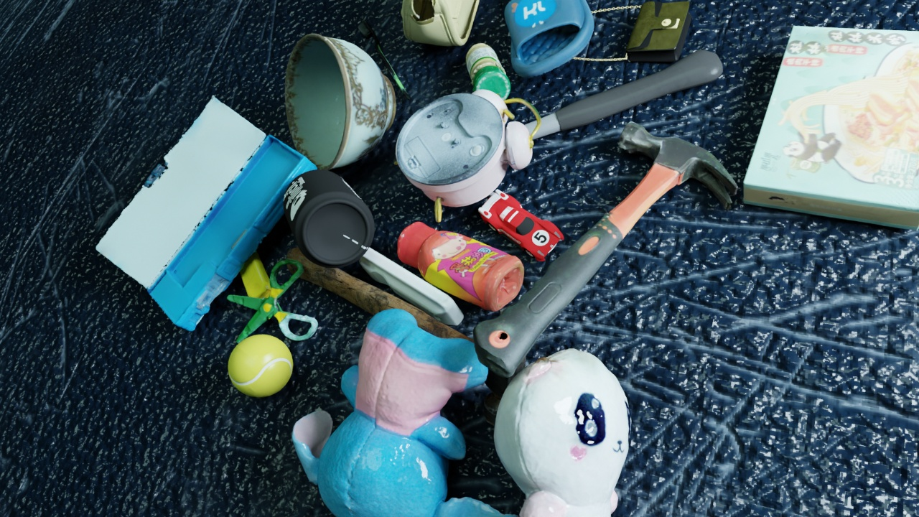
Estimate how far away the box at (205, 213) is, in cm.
80.6
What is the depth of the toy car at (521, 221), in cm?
68.9
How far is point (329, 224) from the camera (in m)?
0.674
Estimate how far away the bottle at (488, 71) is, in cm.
77.8
